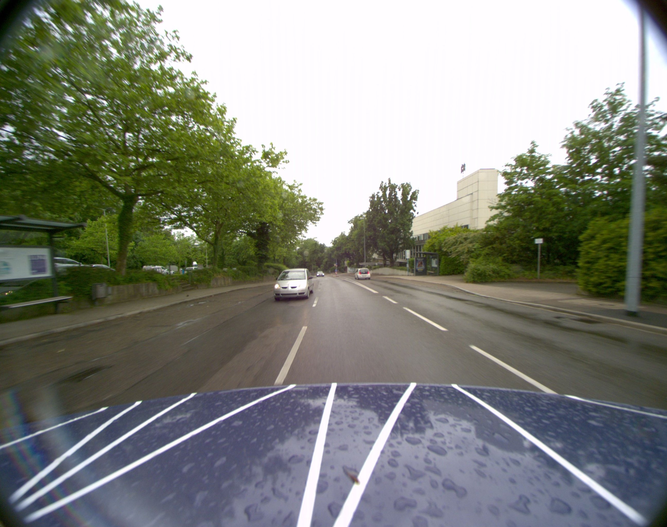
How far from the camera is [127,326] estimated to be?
24.3ft

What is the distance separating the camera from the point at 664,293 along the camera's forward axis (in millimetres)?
7044

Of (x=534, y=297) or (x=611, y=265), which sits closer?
(x=611, y=265)

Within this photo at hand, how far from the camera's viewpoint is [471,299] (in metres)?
10.7

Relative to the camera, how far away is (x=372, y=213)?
1562 inches

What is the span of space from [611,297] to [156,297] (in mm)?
19728

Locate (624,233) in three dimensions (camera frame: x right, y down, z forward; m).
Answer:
(9.79, -1.11, 7.90)

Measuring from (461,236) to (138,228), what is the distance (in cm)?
2626

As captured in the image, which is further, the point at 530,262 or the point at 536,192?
the point at 536,192

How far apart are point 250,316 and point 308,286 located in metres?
3.70

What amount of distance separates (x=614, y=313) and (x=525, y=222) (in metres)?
11.7

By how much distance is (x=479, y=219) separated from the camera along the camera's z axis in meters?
32.9

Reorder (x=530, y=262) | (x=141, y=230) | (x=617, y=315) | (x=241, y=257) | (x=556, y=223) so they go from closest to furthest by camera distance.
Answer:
(x=617, y=315)
(x=556, y=223)
(x=530, y=262)
(x=141, y=230)
(x=241, y=257)

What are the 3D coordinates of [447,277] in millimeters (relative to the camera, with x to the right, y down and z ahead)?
(11512, 1127, 23851)

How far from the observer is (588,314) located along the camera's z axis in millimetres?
6853

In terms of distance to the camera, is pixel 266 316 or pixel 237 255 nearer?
pixel 266 316

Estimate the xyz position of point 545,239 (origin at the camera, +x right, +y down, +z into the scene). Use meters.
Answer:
(14.69, -1.88, 16.34)

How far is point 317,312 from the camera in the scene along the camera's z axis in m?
8.68

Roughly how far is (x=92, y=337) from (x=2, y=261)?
11.1 feet

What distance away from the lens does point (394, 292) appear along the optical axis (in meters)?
13.8

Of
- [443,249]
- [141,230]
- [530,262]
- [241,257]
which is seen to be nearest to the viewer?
[530,262]

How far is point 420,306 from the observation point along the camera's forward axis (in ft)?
29.9

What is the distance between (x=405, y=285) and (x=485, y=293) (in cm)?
712
